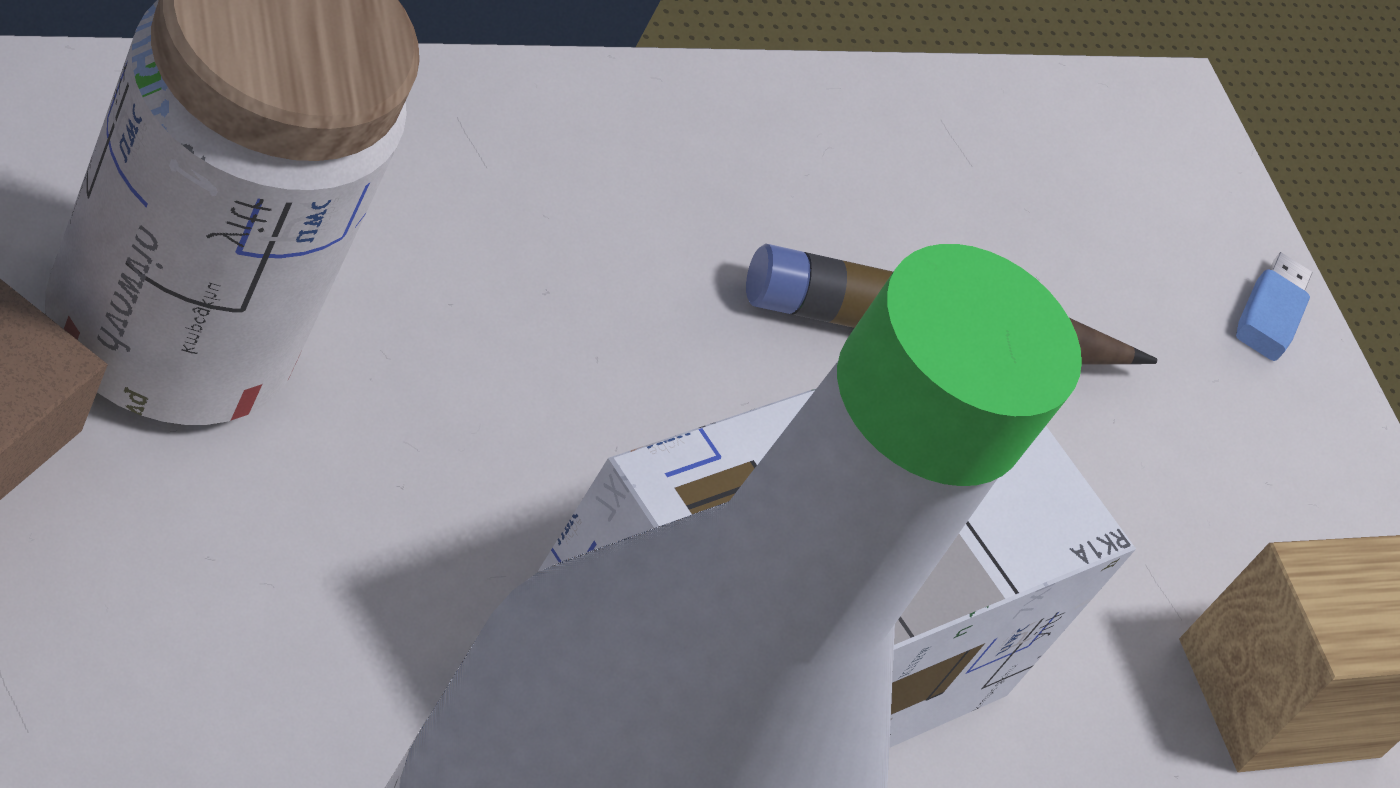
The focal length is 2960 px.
(1) What's the minimum gripper opening that fits around the plug?
Solution: 1.7 cm.
(2) Figure out whether the block at <1305, 654> or the plug is nearer the camera.
Solution: The block.
(3) How far does the camera sit from the jar?
Solution: 65.7 cm.
